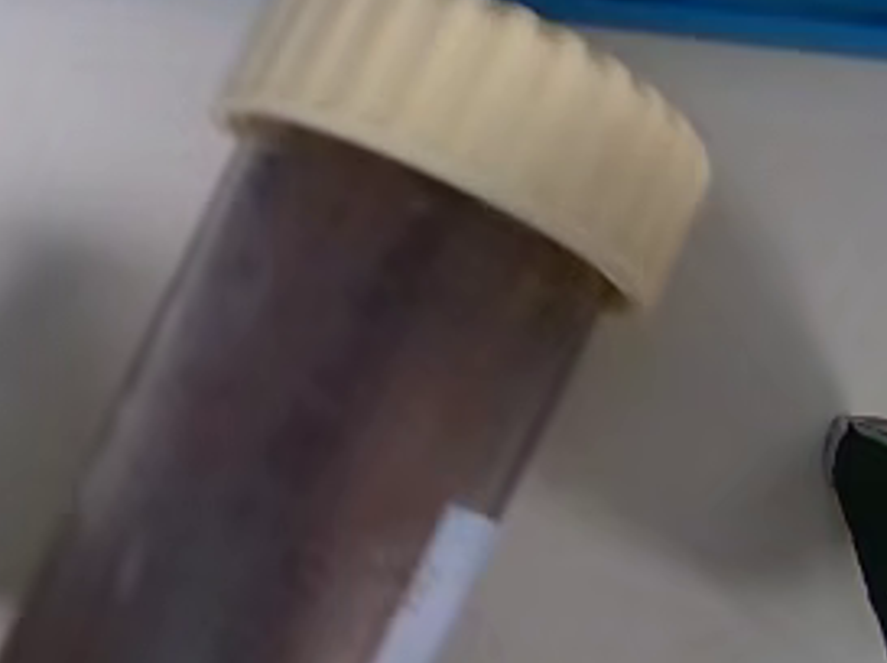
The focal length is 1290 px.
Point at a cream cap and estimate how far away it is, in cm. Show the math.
Pixel: (385, 56)
Opposite edges: (264, 16), (697, 209)
Span in the image = √((697 − 264)² + (209 − 16)²) = 474 px
True span ≈ 3.2 cm
Depth = focal length × true span / span in the image = 1290 × 3.2 / 474 = 8.7 cm
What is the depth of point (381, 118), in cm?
8.0
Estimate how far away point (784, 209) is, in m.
0.102
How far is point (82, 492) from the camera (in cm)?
8.7
